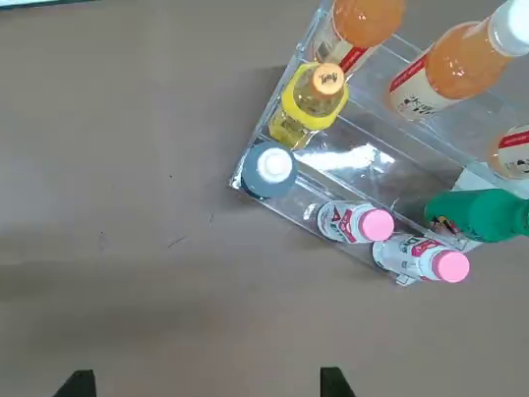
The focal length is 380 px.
How far does the small orange-brown cap at pixel (x=327, y=79) sit to either side of the jaws in meters?
The off-center distance of the small orange-brown cap at pixel (x=327, y=79) from the gripper centerline is 0.093 m right.
How would you describe where the orange bottle at pixel (x=472, y=54) is, relative to the fingers, on all three gripper axes in meters?
I can touch the orange bottle at pixel (x=472, y=54) with my fingertips by moving 0.200 m right, 0.183 m up and 0.170 m forward.
Give the lateral move that would center the gripper on the paler yellow bottle at pixel (x=315, y=95). (Unit: meters)
The horizontal offset in the image from the tool tip to the paler yellow bottle at pixel (x=315, y=95) is 0.084 m right.
How far forward must the end effector still travel before its fingertips draw level with the paler yellow bottle at pixel (x=315, y=95) in meters?
Only counting the approach direction, the paler yellow bottle at pixel (x=315, y=95) is forward of the fingertip plane by 0.215 m.
Approach-axis distance from fingertips to the small orange-brown cap at pixel (x=327, y=79), please. (Unit: meters)
Along the gripper's pointing direction, the small orange-brown cap at pixel (x=327, y=79) lies ahead of the fingertips by 0.204 m.
